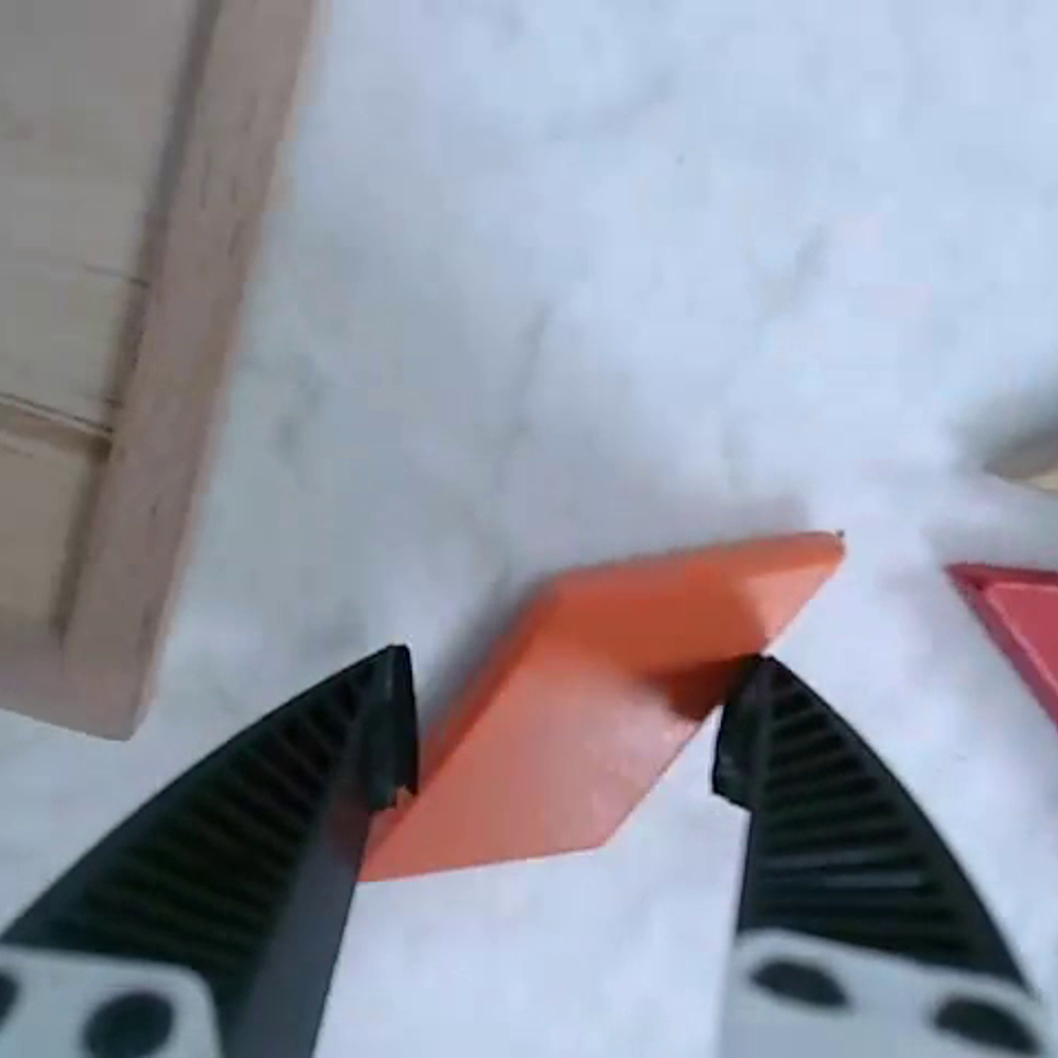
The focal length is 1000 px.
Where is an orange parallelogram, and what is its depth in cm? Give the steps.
Location: (605, 739)
Opposite edges: (510, 630), (668, 763)
Size in the image = sqrt((668 - 510)**2 + (763 - 630)**2) = 207 px
Physical size ~ 2.6 cm
Distance = focal length * physical size / size in the image = 1000 * 2.6 / 207 = 12.6 cm
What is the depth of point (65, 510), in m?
0.12
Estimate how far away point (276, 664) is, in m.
0.13
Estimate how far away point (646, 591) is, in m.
0.12
